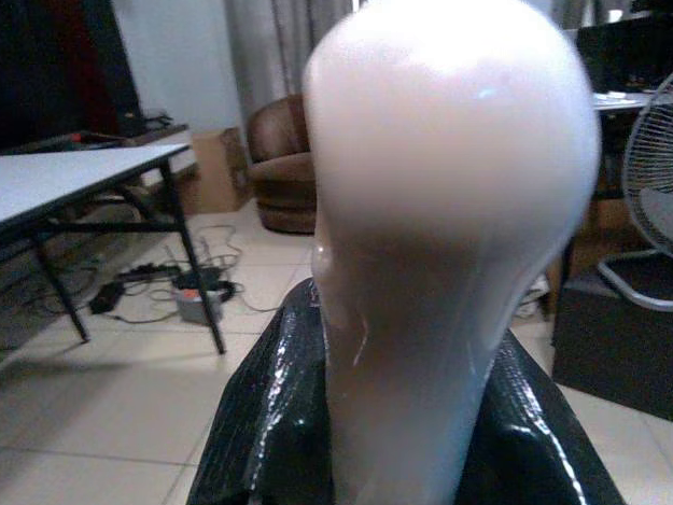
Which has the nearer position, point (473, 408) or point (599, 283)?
point (473, 408)

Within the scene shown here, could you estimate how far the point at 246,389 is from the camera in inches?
2.47

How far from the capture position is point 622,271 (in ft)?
3.02

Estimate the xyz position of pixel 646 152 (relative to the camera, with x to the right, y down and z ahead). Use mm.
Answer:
(570, -184, 802)

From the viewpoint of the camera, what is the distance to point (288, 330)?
6.6cm

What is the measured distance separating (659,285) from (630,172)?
236mm

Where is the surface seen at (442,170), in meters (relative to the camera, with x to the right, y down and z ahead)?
(0.012, -0.009, 0.049)

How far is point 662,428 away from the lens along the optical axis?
91.0cm

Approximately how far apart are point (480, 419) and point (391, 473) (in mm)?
14

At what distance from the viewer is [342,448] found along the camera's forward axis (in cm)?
6.1

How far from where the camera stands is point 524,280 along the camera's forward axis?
6.0 centimetres

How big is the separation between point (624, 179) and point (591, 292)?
0.24m

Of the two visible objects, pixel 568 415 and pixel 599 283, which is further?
pixel 599 283

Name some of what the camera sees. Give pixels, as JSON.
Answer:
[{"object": "broom handle", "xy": [447, 212]}]

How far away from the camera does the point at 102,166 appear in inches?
38.53

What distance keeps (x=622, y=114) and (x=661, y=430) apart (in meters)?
0.66

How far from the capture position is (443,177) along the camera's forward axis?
4.9cm
